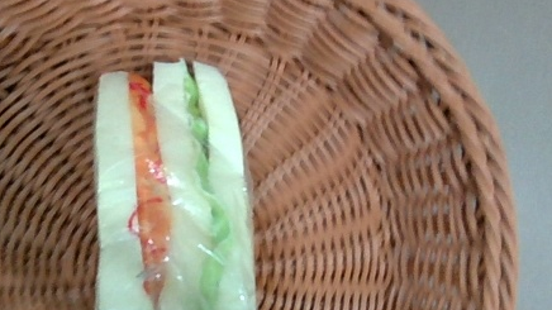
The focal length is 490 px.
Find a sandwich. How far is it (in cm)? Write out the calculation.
Position in the image: (174, 273)
Edges: (97, 261), (253, 260)
Apparent size = √((253 - 97)² + (261 - 260)²) = 156 px
Actual size ≈ 3.7 cm
Depth = focal length × actual size / apparent size = 490 × 3.7 / 156 = 11.6 cm
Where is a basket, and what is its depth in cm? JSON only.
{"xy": [384, 172], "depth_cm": 22.6}
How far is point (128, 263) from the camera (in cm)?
11.4
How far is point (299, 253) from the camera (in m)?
0.227
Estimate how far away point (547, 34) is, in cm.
23.8
